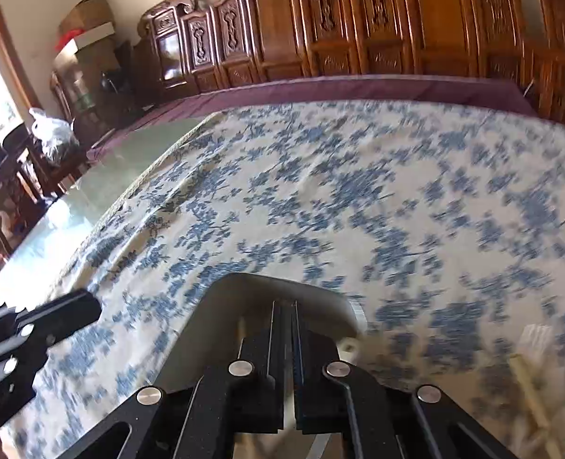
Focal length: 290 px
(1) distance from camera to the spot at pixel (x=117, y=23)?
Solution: 140.6cm.
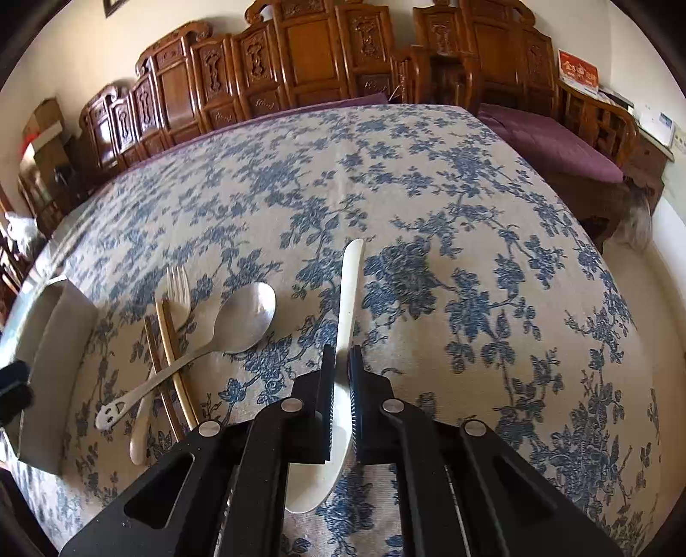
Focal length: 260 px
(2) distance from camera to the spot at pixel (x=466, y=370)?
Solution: 12.5cm.
